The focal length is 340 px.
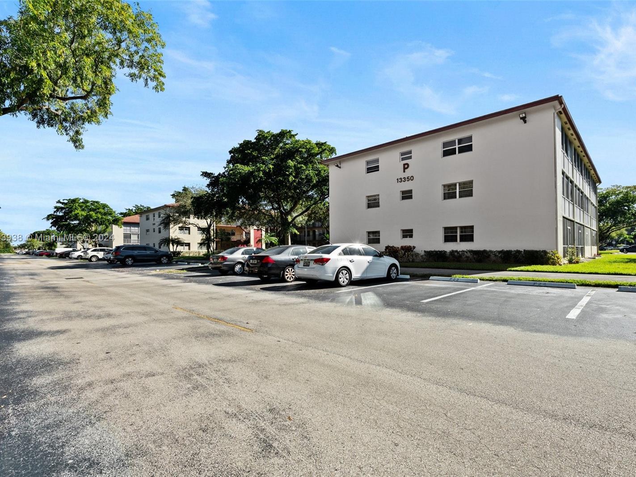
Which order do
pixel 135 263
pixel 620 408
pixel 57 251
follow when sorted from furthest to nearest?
pixel 57 251 → pixel 135 263 → pixel 620 408

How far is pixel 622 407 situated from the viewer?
298cm

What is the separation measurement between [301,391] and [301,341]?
1.81 metres

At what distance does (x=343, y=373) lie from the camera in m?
3.92

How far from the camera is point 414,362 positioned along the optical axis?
4.22 metres

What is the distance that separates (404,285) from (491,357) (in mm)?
7702

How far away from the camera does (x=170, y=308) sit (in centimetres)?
838

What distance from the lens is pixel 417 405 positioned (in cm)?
308

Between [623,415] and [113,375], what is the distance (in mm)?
5140

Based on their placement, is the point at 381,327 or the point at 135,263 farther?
the point at 135,263

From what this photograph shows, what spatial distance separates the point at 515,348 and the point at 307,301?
17.5 ft

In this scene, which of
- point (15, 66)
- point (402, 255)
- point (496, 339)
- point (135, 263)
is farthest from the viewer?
point (135, 263)

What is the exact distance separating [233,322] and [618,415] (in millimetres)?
5682

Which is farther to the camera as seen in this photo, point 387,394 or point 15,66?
point 15,66

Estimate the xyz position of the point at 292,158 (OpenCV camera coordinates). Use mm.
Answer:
(-2216, -7038, 29997)

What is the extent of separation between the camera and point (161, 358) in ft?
14.9

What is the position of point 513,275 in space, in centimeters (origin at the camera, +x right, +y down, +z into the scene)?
(859, 160, 1454)

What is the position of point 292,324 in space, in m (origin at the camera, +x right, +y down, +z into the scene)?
(-0.46, 1.62, 6.36)

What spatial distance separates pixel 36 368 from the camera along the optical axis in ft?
14.2

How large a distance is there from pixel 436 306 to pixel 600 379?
14.4 ft

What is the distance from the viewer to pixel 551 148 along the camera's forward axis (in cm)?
1829

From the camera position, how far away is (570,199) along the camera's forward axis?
22.8 metres

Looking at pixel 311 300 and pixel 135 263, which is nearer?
pixel 311 300
